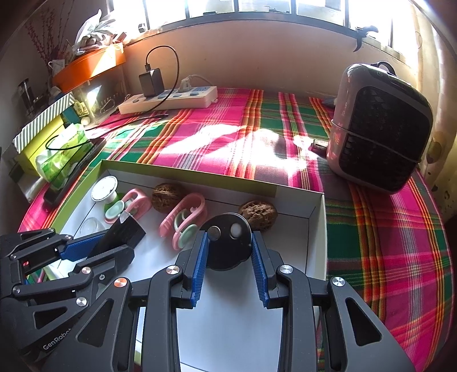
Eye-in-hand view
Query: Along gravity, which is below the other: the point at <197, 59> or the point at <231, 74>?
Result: The point at <231, 74>
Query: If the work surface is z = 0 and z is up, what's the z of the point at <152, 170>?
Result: 29 mm
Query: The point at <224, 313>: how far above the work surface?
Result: 0 mm
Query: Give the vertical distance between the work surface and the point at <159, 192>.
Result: 25 mm
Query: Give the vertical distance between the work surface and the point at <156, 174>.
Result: 25 mm
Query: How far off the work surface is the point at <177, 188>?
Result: 21 mm
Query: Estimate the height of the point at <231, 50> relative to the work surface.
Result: 102 mm
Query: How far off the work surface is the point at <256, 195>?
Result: 22 mm
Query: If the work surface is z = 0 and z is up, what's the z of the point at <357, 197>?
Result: 0 mm
